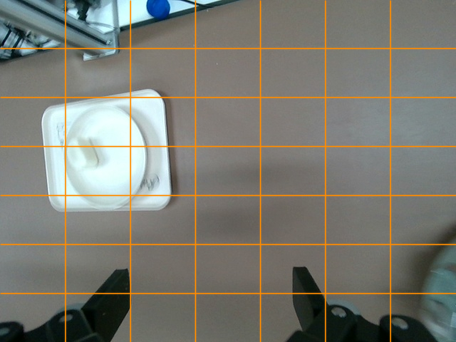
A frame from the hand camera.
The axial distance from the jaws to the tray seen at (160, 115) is 0.345 m.
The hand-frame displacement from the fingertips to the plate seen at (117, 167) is 0.200 m to the left, 0.026 m up and 0.372 m forward.
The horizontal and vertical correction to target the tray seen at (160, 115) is 0.109 m to the left and 0.123 m up.
